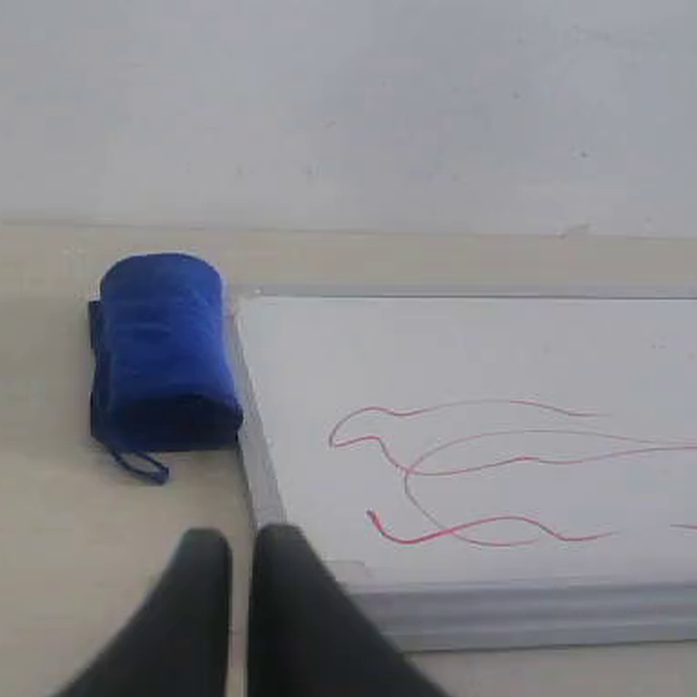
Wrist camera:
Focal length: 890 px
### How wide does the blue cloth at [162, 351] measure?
Around 2.8 in across.

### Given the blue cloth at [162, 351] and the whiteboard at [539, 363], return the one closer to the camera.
Closer: the blue cloth

